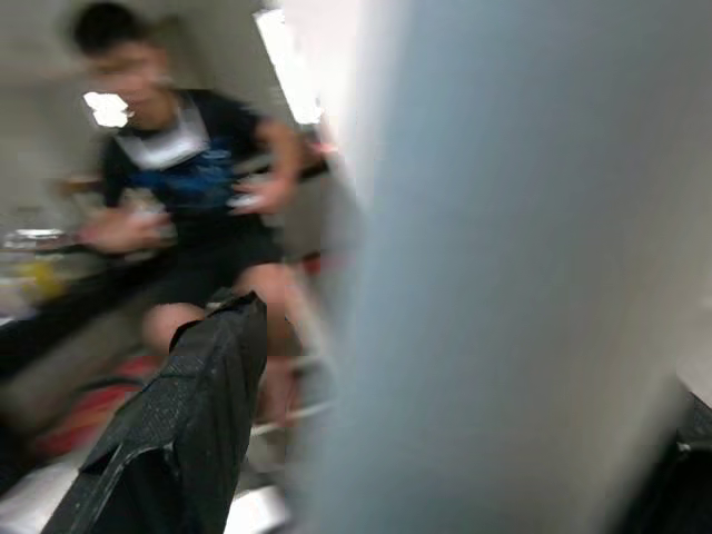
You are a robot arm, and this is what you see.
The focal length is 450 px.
From where this photo was taken, how far away is the spot at pixel (177,396)?

2.7in

The spot at pixel (209,416) to the spot at pixel (190,372), how far?

0.3in

Could you estimate how far the spot at pixel (190,372) is from the camera?

2.9in

what is distance between the spot at pixel (652,169) and the spot at pixel (217,425)

3.4in

distance from camera to the spot at pixel (628,356)?

3.0in

Depth to the spot at pixel (209,416), please.

2.8in

